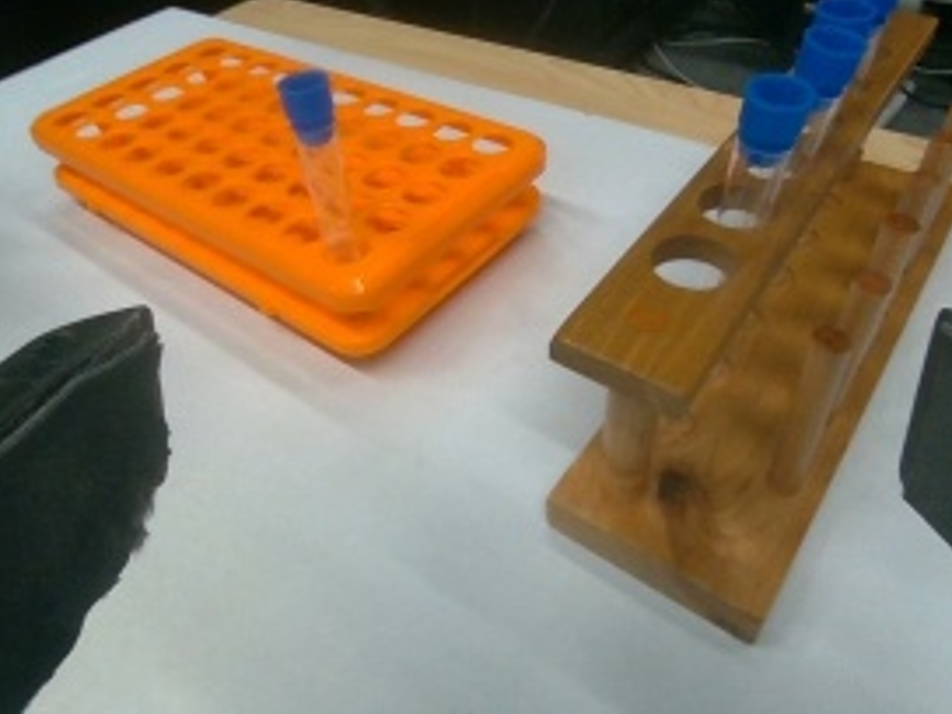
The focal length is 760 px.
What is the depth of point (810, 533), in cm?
23.0
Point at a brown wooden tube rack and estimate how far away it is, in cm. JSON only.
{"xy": [670, 498], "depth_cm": 22.8}
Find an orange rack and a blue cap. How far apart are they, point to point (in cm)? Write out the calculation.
Orange rack: at (169, 145), depth ≈ 35.3 cm
Blue cap: at (834, 47), depth ≈ 21.0 cm
Offset across the image ≈ 23.8 cm
Depth offset = 35.3 - 21.0 = 14.3 cm
Total distance = √(offset across the image² + depth offset²) = √(23.8² + 14.3²) = 27.8 cm
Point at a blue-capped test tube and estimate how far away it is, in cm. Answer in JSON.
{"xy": [309, 103], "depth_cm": 23.2}
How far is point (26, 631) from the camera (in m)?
0.065
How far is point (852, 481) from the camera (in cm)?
24.3
